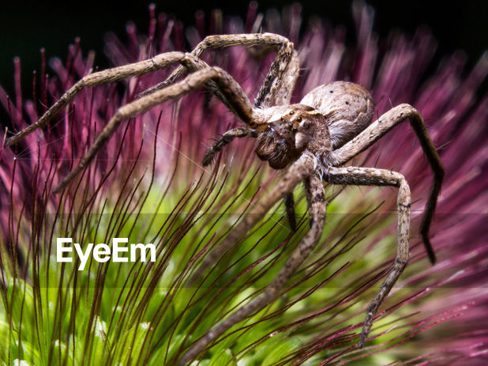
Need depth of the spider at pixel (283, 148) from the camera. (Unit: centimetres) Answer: Roughly 7 centimetres
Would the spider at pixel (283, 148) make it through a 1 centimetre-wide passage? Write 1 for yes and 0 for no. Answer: 0
